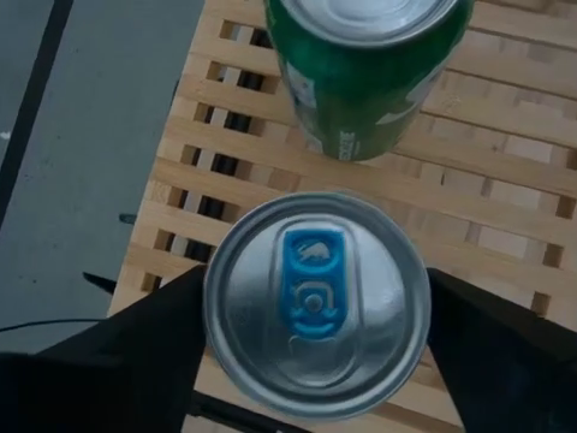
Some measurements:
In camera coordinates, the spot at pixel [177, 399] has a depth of 7.6 cm.
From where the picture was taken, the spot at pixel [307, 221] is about 9.3 cm away.
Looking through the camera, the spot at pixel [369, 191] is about 22.0 cm away.
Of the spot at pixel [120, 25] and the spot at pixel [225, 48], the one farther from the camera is the spot at pixel [120, 25].
